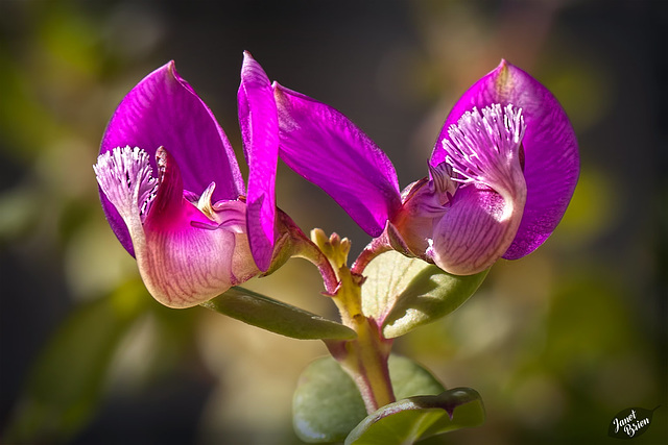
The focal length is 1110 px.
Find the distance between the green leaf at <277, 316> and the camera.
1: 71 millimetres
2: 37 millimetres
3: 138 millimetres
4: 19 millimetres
1
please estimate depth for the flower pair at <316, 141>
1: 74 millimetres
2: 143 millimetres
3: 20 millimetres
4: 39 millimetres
1
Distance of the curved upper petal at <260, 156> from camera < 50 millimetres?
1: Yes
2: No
2
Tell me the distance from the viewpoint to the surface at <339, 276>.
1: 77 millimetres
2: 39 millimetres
1
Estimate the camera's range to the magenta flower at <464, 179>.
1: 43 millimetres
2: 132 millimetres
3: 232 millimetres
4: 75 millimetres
4
